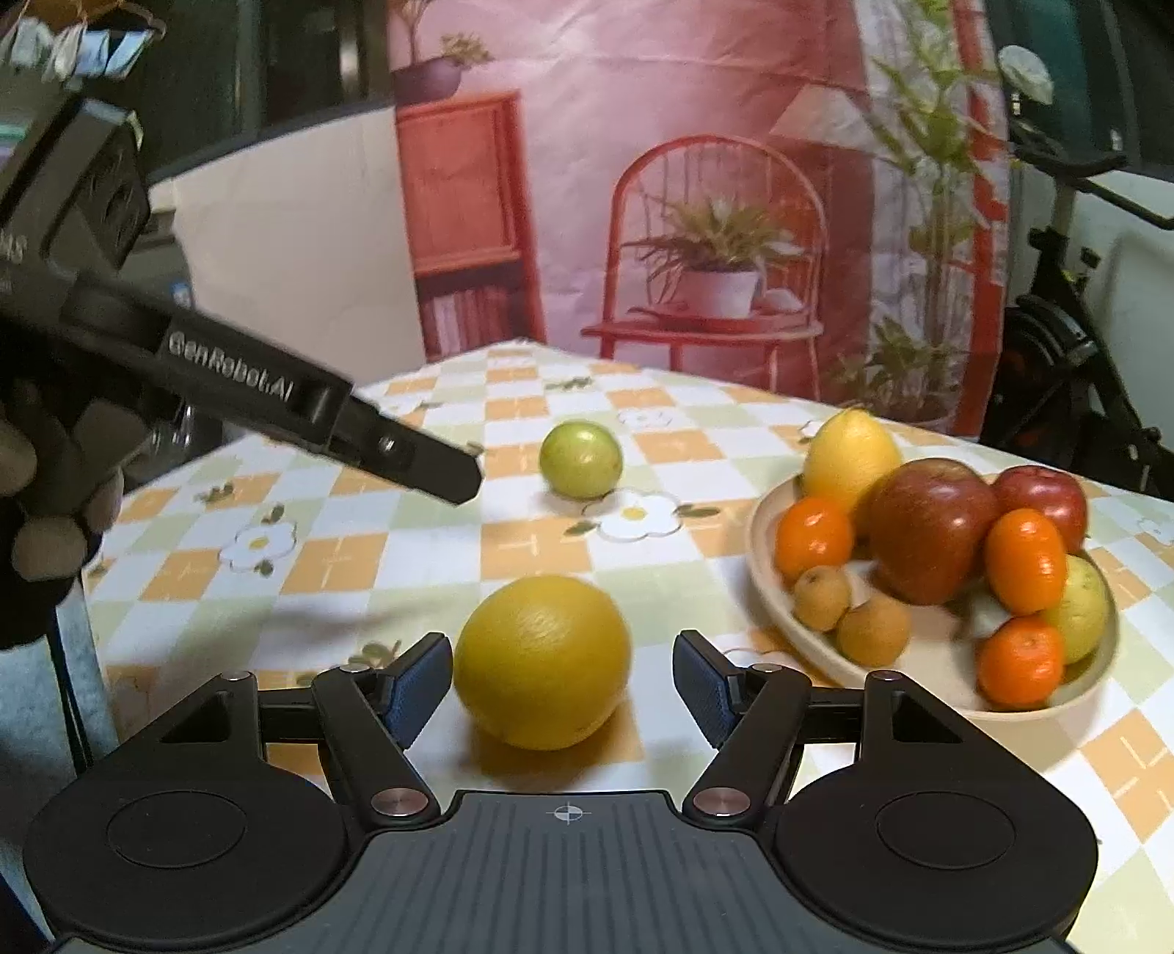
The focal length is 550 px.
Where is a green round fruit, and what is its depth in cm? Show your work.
Position in the image: (580, 459)
Endpoints: (539, 460), (622, 460)
Apparent size = 622 - 539 = 83 px
Physical size ≈ 4.7 cm
Depth = focal length · physical size / apparent size = 550 · 4.7 / 83 = 31.1 cm
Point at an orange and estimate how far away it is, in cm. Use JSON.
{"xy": [1025, 544], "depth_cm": 14.6}
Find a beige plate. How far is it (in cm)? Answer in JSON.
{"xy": [939, 654], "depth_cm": 17.9}
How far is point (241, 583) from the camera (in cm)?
26.8
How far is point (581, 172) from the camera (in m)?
0.763
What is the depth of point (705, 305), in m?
0.887
